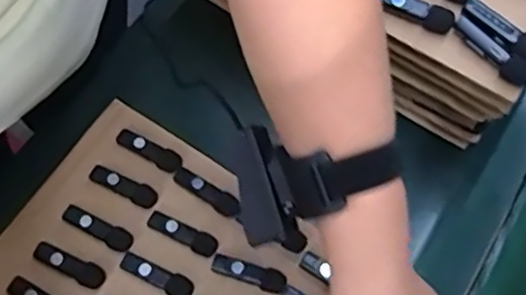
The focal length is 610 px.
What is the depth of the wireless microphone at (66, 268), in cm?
52.1
